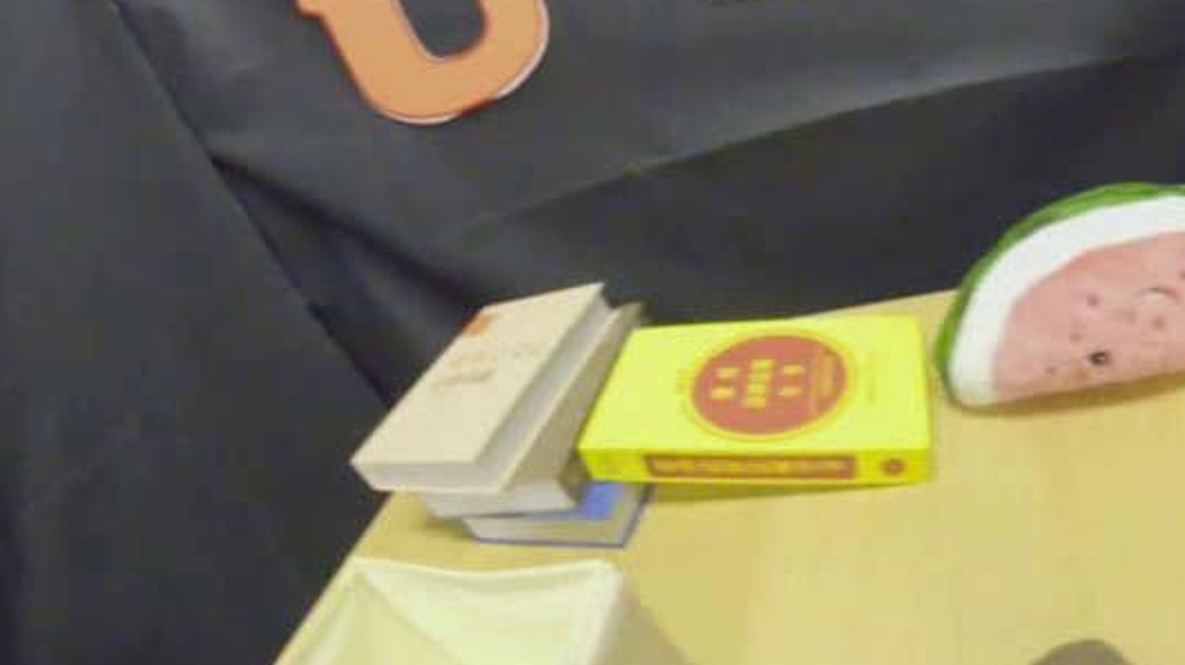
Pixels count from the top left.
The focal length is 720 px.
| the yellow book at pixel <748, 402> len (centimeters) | 26.6 |
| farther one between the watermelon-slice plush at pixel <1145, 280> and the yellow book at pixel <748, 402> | yellow book |
